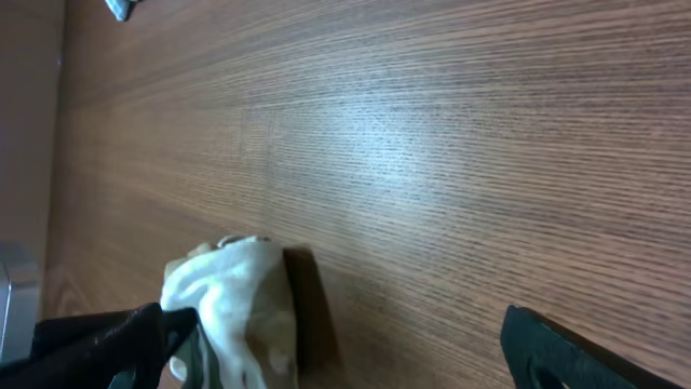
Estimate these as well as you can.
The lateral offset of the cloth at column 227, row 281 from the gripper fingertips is 7.2 centimeters left.
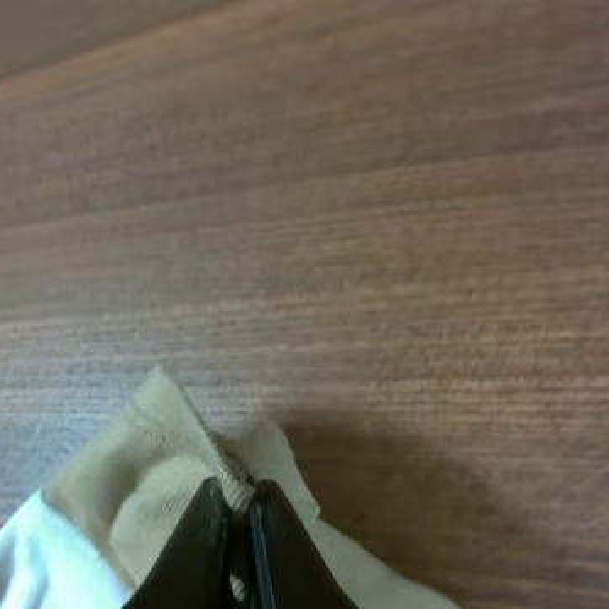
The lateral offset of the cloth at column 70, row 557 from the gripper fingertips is 4.8 centimeters left.
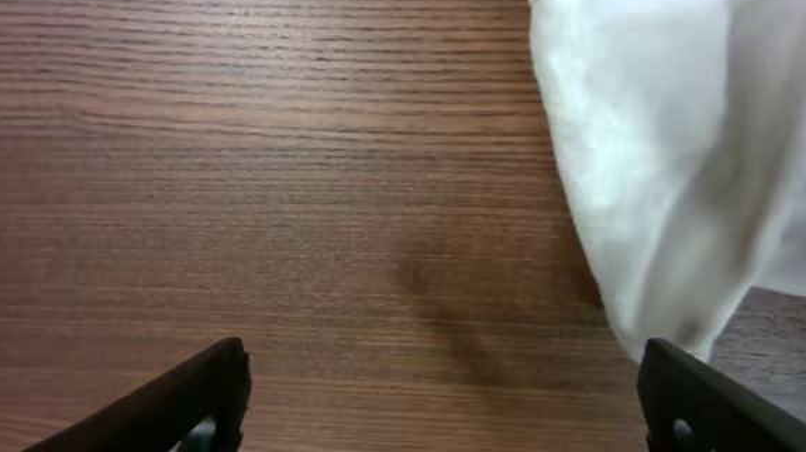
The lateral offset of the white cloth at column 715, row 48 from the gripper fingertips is 7.5 centimeters right.
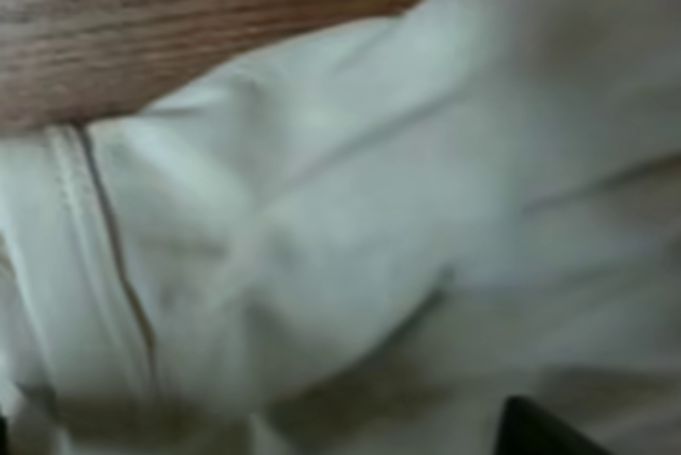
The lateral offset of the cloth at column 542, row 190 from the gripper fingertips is 5.0 centimeters right.
